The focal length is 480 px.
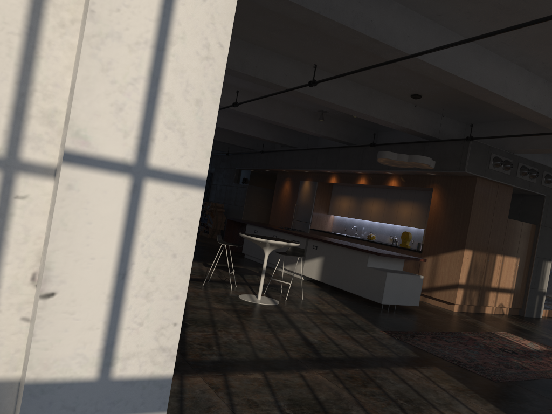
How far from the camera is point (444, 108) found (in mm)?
9573

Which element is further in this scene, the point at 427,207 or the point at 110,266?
the point at 427,207

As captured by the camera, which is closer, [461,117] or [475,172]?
[475,172]

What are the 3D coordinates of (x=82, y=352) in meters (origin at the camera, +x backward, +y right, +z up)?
(-1.34, -0.60, -0.38)

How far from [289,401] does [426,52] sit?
151 inches

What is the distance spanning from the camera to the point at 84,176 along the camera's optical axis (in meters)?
1.30

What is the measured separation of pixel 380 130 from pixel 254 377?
988 cm

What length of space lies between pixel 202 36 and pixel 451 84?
5.74 metres

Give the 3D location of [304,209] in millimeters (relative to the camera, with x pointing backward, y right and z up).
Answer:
(-14426, 241, 242)

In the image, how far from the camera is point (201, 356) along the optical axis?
13.7 feet

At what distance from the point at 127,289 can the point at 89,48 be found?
671 millimetres

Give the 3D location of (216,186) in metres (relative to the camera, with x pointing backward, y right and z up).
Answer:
(-19.45, -3.26, 1.27)

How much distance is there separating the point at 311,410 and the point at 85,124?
2766mm

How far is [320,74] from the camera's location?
332 inches

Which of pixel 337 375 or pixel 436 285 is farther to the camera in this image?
pixel 436 285

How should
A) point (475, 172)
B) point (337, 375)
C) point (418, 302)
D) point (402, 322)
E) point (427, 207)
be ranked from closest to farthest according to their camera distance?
point (337, 375)
point (402, 322)
point (418, 302)
point (475, 172)
point (427, 207)

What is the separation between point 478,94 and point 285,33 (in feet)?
9.55

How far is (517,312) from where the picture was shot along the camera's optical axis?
10605mm

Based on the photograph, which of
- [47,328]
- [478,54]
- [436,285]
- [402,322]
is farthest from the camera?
[436,285]

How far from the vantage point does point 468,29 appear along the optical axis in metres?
5.88

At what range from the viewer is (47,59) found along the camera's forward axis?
134 cm

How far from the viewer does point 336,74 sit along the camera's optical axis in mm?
8573

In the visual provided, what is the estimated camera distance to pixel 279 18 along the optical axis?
6.52 meters
